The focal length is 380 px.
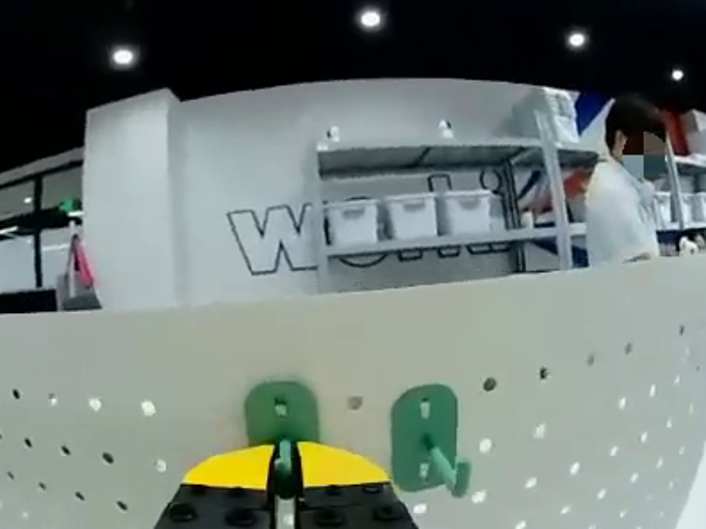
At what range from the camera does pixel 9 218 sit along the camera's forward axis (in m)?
2.686

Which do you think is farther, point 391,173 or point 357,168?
point 391,173

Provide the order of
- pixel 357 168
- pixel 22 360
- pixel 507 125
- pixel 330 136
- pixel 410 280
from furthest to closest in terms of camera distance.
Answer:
pixel 507 125 > pixel 410 280 > pixel 357 168 > pixel 330 136 > pixel 22 360

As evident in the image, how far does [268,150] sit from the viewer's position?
8.369ft

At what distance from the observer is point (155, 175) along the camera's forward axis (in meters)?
2.193

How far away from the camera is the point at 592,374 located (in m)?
0.137

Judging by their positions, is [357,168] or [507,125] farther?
[507,125]

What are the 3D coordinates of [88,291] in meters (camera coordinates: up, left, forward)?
(-0.178, 1.736, 2.044)

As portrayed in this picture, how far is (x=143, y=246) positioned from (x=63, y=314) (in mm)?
2381

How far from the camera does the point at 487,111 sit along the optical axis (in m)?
2.765

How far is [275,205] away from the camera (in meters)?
2.529

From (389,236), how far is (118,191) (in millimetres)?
1808

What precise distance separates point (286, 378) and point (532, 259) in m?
2.878

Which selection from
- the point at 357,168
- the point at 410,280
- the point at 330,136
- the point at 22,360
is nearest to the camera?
the point at 22,360

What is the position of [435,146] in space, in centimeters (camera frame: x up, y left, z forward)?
(68.1, -50.2, 210.3)

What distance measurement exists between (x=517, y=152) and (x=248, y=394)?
2.632 m

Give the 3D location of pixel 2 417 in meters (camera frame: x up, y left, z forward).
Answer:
(-0.078, 0.168, 0.113)

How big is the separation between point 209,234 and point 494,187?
2.144 m

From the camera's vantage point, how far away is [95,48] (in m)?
1.905

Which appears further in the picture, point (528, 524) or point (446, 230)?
point (446, 230)

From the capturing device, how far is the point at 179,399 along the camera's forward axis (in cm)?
12.2

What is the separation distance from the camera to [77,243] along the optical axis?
2006mm

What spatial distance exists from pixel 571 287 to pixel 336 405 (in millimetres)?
104
